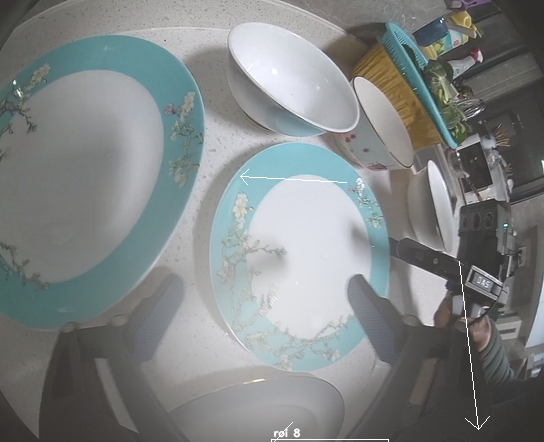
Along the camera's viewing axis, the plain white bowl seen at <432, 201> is 246 millimetres out.
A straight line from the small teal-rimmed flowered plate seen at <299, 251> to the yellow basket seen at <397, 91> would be 336 millimetres long.
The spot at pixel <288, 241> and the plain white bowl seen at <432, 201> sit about 262 millimetres from each other.
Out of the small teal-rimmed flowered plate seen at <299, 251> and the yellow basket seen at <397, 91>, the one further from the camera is the yellow basket.
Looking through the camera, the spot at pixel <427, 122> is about 254 millimetres away.
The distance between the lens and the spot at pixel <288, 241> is 144 millimetres.
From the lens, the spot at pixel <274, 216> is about 142 millimetres away.
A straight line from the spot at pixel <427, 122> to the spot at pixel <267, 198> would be 338 millimetres long.
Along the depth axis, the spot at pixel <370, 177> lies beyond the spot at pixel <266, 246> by 99 millimetres.
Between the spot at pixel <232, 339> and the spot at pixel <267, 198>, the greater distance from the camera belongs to the spot at pixel <267, 198>.
